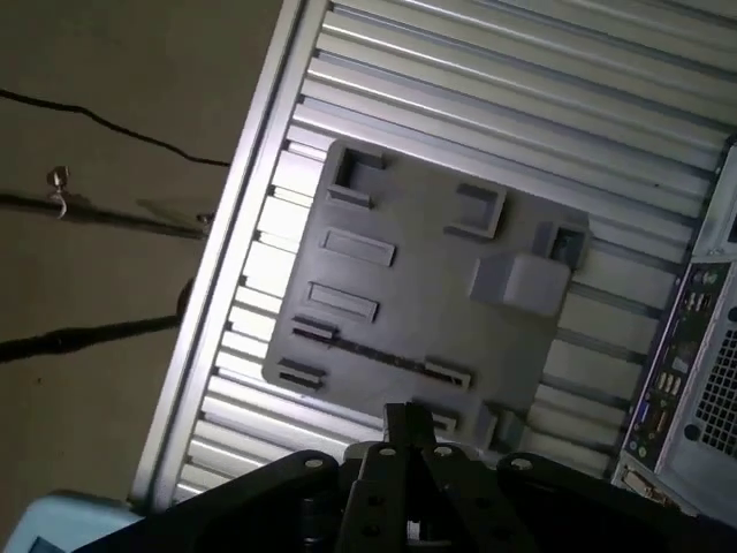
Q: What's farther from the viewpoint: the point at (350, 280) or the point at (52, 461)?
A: The point at (52, 461), it's more distant.
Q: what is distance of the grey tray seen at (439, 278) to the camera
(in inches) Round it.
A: Looks like 14 inches.
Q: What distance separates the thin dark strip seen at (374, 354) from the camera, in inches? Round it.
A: I'd estimate 14 inches.
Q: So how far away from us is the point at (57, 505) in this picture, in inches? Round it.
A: I'd say 14 inches.
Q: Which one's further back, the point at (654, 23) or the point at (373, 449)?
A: That's the point at (654, 23).
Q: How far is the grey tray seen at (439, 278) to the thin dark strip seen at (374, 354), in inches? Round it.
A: The distance is about 3 inches.
